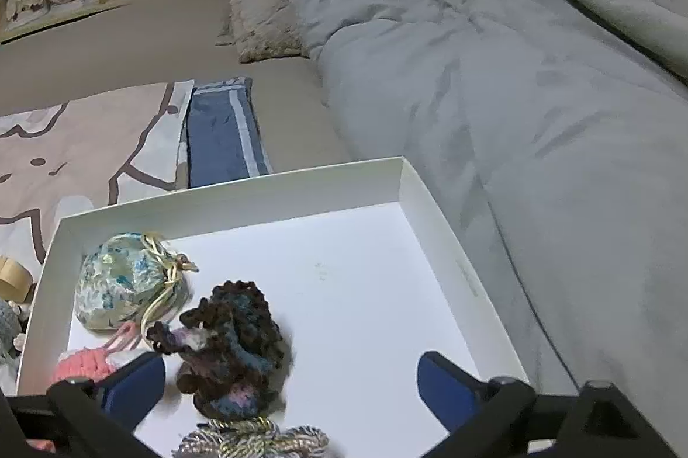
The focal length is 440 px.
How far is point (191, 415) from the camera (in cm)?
27.0
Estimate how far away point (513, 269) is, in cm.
26.6
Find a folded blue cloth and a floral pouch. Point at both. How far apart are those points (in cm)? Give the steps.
Folded blue cloth: at (222, 131), depth ≈ 49.7 cm
Floral pouch: at (123, 277), depth ≈ 31.6 cm
Gap in the image plane ≈ 16.7 cm
Depth gap = 49.7 - 31.6 = 18.1 cm
Total distance = √(gap in the image plane² + depth gap²) = √(16.7² + 18.1²) = 24.6 cm
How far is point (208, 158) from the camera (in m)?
0.461
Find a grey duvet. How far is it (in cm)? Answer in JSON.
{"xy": [520, 49], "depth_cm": 33.6}
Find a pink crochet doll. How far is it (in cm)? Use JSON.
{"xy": [87, 361], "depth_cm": 24.8}
